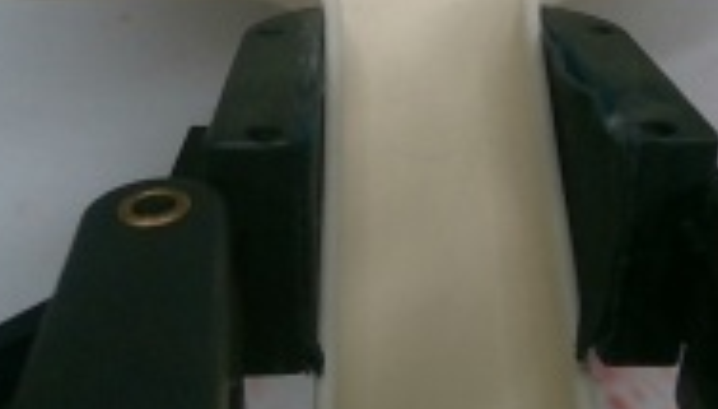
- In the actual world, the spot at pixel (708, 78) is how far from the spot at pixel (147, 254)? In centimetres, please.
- 15.7 centimetres
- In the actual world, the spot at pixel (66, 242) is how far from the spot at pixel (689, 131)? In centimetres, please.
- 14.3 centimetres
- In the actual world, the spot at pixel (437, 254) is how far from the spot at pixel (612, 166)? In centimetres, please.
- 2.9 centimetres
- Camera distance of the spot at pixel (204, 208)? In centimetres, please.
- 6.8 centimetres
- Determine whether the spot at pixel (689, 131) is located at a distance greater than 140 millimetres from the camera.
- No
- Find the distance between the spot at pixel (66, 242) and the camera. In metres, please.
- 0.181 metres
